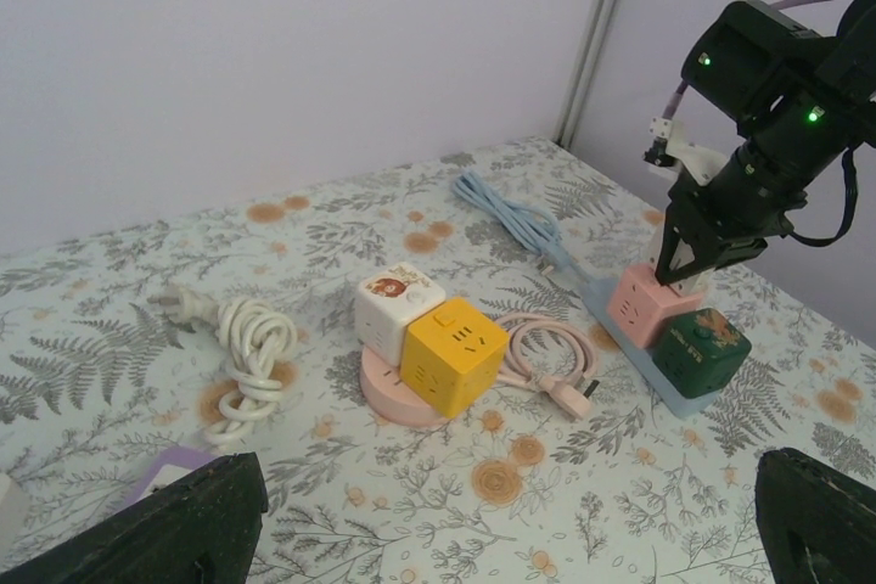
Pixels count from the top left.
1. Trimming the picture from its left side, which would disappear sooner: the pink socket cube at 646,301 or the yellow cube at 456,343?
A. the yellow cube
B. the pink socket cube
A. the yellow cube
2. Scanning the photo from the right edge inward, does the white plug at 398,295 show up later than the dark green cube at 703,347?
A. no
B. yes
B. yes
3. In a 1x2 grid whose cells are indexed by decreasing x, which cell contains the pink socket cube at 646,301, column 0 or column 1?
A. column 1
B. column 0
B. column 0
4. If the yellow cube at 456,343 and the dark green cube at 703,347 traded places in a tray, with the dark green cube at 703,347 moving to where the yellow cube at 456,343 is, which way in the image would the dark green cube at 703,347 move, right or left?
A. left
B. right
A. left
